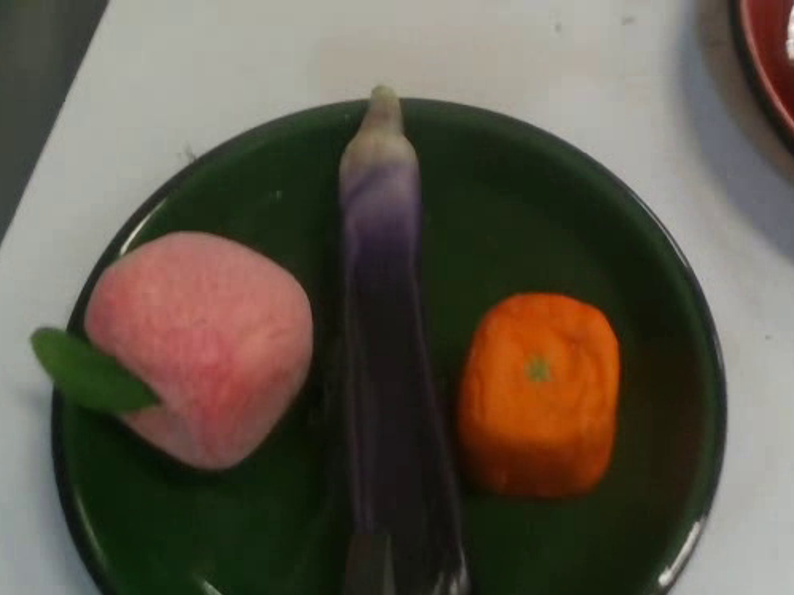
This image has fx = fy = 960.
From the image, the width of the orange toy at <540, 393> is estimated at 2.0 in.
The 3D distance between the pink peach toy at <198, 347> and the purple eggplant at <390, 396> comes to 2.6 in.
